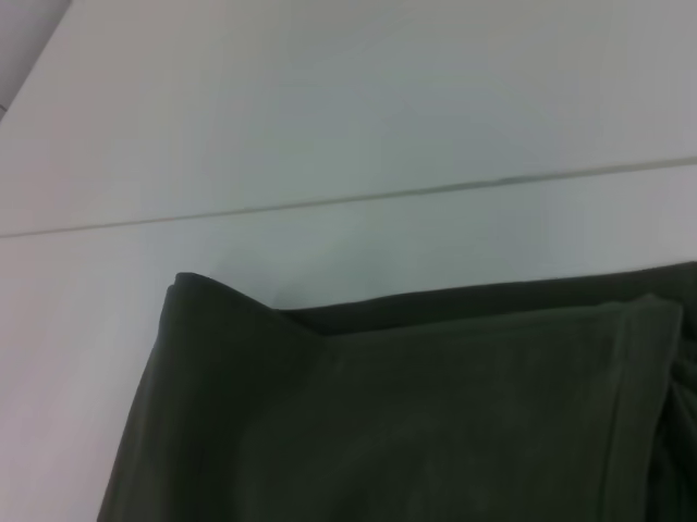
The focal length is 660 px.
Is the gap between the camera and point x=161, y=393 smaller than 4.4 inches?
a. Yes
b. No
b
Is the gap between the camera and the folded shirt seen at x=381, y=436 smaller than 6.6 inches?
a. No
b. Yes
a
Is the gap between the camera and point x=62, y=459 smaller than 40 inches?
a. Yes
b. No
a
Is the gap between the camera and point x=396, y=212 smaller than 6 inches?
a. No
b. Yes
a
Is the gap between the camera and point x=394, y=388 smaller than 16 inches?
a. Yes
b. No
a
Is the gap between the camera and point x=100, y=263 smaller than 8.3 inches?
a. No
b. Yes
a
